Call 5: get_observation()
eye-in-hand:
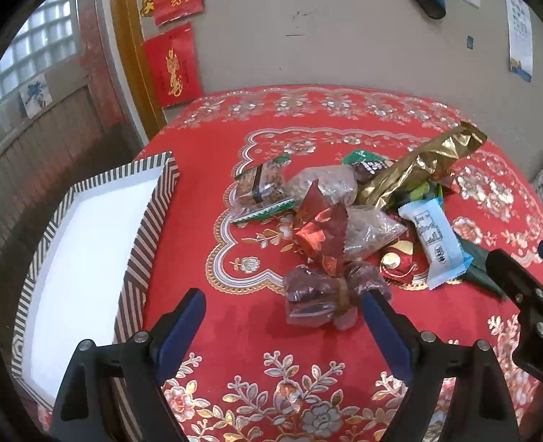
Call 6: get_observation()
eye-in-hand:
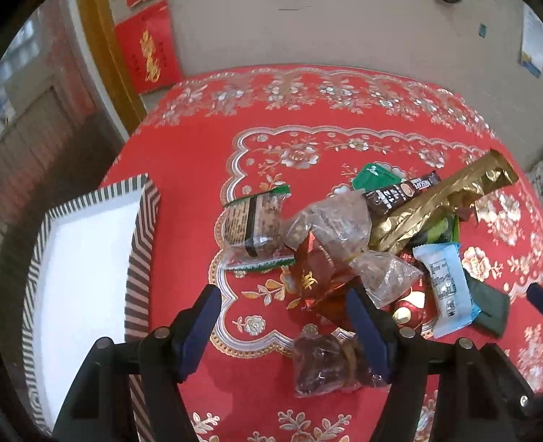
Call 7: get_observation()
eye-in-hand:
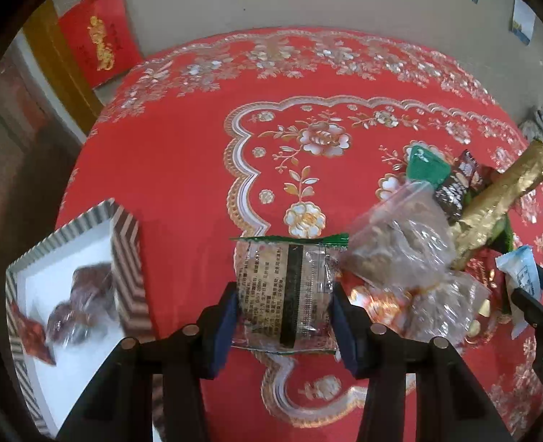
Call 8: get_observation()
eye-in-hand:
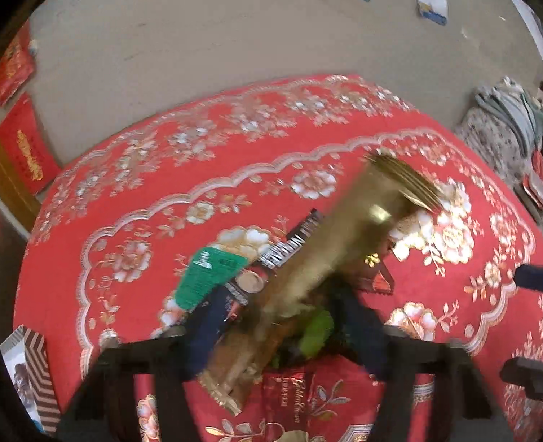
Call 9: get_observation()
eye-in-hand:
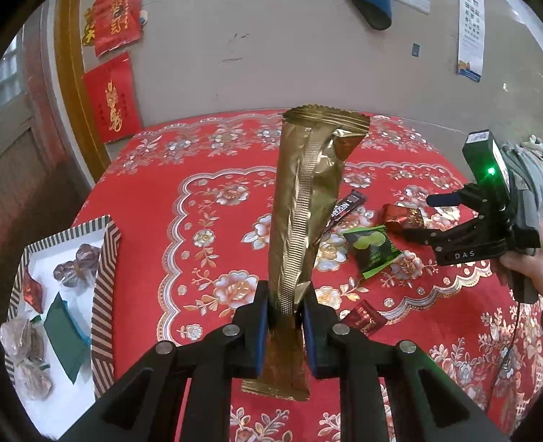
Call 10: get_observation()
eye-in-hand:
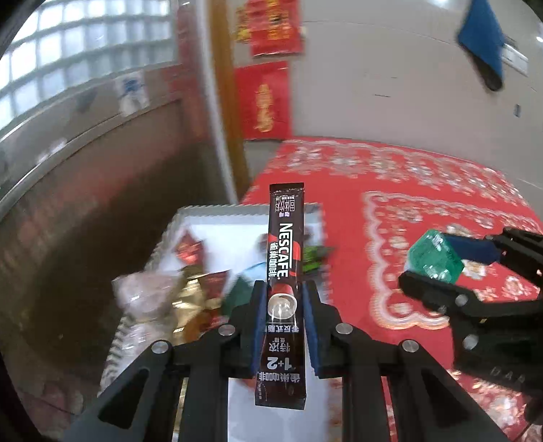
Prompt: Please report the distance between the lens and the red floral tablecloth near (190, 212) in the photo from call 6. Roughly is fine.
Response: 22 cm

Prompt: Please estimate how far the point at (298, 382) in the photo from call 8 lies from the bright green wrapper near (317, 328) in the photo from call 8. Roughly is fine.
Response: 4 cm

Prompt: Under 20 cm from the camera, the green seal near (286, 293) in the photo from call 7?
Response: yes

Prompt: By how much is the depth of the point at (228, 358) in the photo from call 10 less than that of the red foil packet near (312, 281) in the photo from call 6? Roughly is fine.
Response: 7 cm

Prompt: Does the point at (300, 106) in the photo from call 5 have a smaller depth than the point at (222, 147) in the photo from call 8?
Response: no

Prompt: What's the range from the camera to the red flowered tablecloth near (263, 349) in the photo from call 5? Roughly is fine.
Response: 14 cm

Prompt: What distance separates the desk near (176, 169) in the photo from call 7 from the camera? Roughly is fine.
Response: 18 cm

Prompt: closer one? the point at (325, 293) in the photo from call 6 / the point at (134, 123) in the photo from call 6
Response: the point at (325, 293) in the photo from call 6

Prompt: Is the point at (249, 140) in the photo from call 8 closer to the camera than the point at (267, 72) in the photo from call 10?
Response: yes

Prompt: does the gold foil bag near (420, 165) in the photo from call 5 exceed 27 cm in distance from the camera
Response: no

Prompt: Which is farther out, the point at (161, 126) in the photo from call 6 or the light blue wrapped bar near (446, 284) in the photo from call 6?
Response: the point at (161, 126) in the photo from call 6

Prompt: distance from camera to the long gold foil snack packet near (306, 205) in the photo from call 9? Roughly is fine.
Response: 9 cm

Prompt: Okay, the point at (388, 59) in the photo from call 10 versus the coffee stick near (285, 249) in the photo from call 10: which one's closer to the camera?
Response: the coffee stick near (285, 249) in the photo from call 10

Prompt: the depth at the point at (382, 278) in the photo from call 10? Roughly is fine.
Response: 25 cm

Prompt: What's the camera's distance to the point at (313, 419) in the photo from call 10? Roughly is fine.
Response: 14 cm

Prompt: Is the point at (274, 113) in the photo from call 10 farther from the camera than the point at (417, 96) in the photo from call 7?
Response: yes

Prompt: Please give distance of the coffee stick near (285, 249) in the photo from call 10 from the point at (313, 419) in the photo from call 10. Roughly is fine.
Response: 16 cm

